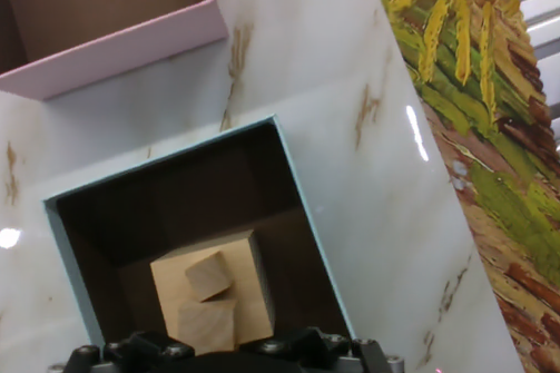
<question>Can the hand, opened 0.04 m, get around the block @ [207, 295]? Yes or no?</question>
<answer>Yes.</answer>
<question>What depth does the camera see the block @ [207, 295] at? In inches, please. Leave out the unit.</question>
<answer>11</answer>
